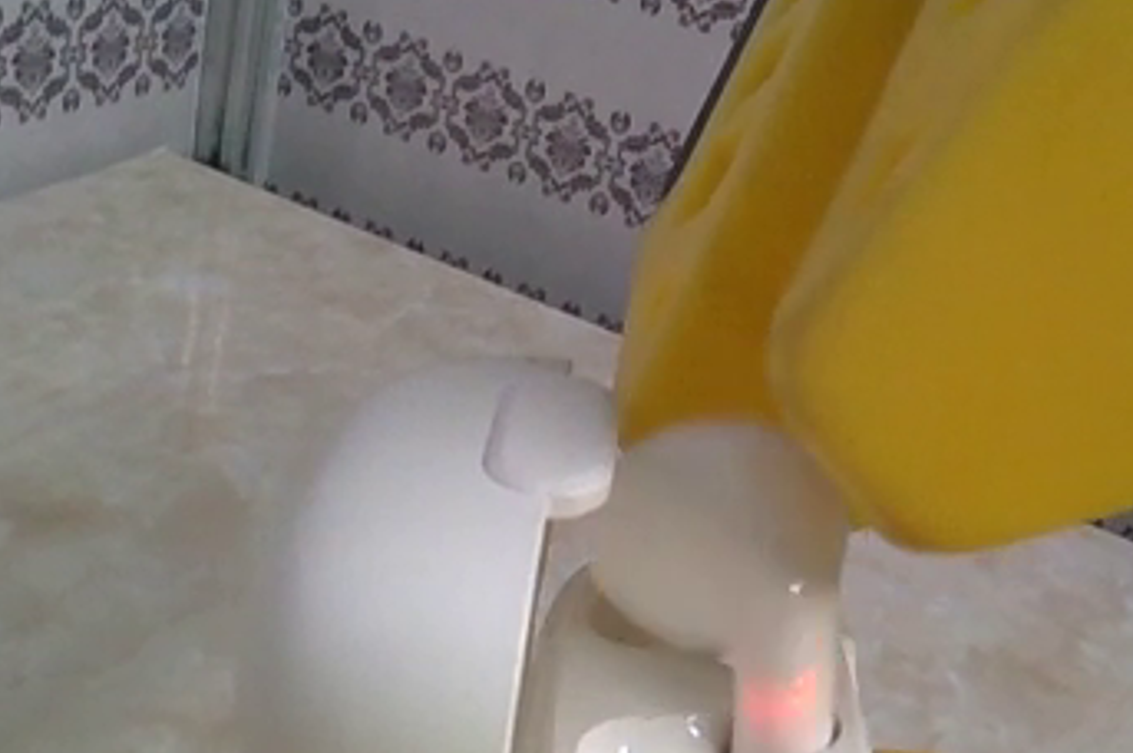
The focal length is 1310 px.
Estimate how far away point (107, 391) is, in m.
0.58
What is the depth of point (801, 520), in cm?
7.7
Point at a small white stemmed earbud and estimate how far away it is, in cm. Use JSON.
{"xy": [721, 530], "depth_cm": 7.6}
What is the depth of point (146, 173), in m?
0.80
